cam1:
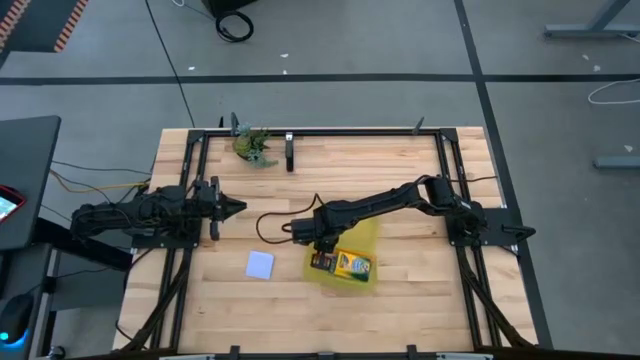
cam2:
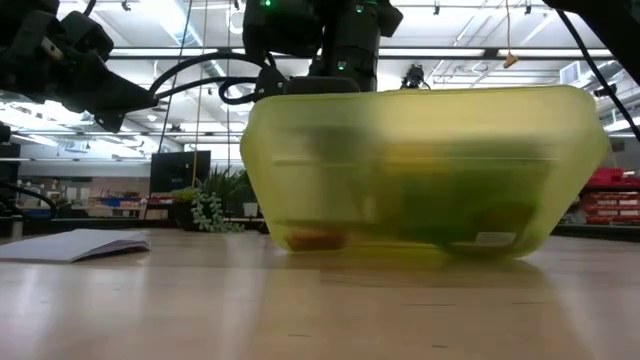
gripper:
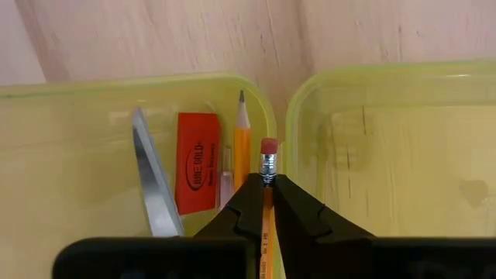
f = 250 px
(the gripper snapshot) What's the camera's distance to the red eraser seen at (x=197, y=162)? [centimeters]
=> about 13 centimeters
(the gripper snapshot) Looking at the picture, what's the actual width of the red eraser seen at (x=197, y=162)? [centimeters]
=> about 2 centimeters
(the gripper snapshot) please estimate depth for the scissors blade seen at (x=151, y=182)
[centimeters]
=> about 13 centimeters
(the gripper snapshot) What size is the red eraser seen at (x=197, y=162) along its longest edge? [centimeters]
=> about 5 centimeters
